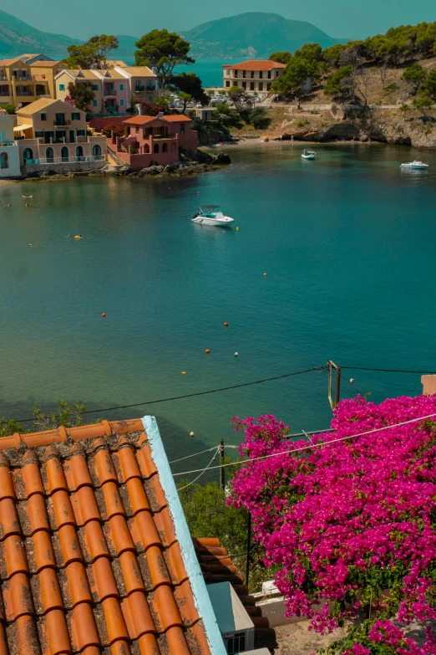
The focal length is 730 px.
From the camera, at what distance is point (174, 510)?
21.2ft

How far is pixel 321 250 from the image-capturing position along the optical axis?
188ft

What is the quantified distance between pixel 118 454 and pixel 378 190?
76621 mm

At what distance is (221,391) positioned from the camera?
105ft

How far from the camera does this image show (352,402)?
52.6 ft

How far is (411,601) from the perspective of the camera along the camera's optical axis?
10.9 metres

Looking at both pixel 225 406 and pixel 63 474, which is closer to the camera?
pixel 63 474

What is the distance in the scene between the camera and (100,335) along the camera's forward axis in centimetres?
3878

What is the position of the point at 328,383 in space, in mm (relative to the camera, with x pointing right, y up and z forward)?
(4580, -2316, 30016)

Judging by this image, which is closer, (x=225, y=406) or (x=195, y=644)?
(x=195, y=644)

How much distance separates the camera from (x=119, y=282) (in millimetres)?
49000

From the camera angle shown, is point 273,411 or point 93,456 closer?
point 93,456

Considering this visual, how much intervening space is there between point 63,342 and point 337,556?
28.2 meters

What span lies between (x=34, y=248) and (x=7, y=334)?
738 inches

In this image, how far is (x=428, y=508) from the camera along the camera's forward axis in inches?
456

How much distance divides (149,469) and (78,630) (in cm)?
159

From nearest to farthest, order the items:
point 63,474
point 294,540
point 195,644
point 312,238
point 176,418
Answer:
1. point 195,644
2. point 63,474
3. point 294,540
4. point 176,418
5. point 312,238

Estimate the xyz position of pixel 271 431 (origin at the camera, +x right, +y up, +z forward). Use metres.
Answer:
(1.14, -2.20, 15.38)

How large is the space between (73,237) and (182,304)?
18.9 meters

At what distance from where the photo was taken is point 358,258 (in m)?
55.2

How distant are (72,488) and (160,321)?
3492 cm

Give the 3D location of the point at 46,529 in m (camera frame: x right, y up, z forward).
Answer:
(-1.48, -1.74, 6.26)

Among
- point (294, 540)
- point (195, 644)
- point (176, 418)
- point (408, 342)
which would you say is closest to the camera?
point (195, 644)
